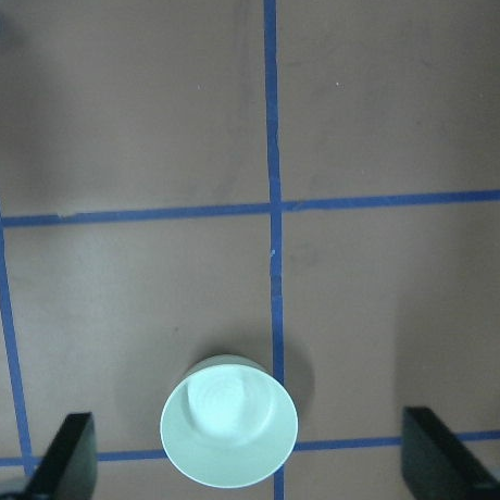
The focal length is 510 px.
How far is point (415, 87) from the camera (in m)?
0.423
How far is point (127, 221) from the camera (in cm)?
44.4
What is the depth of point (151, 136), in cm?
42.9
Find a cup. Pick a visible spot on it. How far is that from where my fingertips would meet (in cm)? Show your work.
Where the fingertips would meet: at (244, 421), depth ≈ 16.0 cm
Cup: at (228, 424), depth ≈ 48.7 cm
Forward = object depth - fingertip depth = 48.7 - 16.0 = 32.7 cm
Right of the fingertips ≈ 0.9 cm
Down from the fingertips ≈ 12.1 cm
Total distance = √(forward² + right² + down²) = √(32.7² + 0.9² + 12.1²) = 34.9 cm
